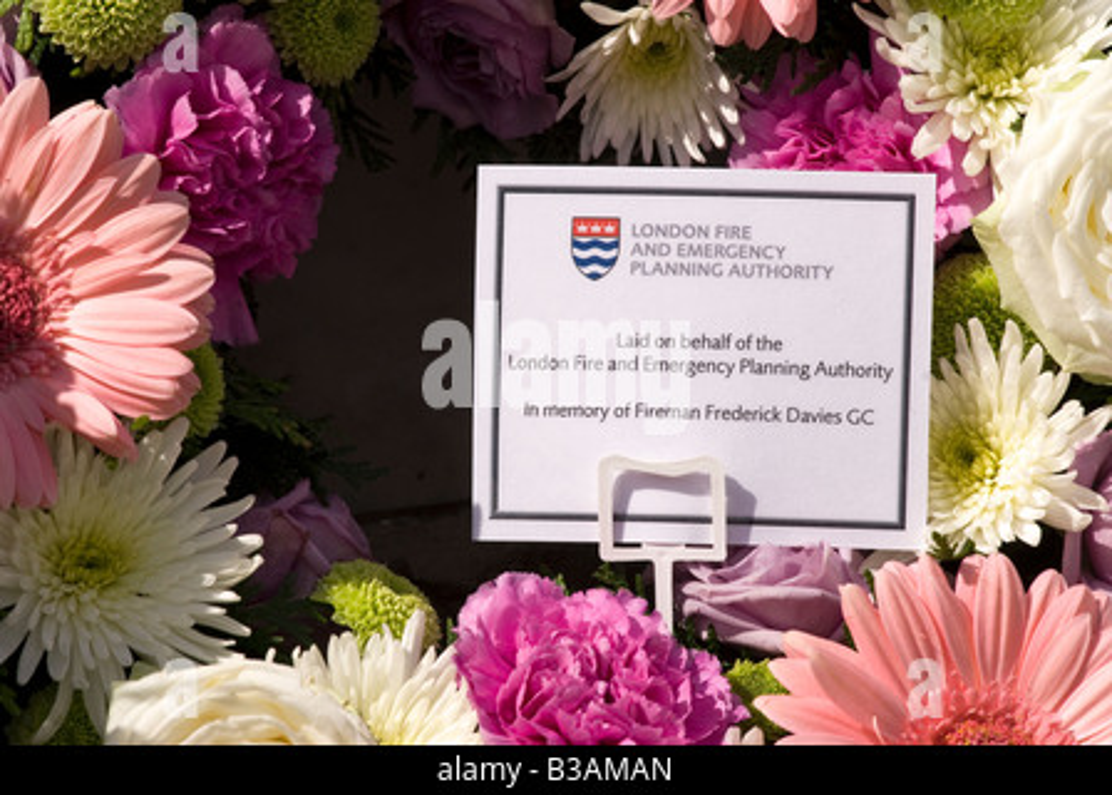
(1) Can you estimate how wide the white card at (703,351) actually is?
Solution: Approximately 4 in
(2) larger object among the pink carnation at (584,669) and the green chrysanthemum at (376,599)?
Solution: The pink carnation
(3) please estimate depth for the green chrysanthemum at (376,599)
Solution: Approximately 22 in
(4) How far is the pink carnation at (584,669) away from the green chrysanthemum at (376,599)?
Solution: Approximately 3 in
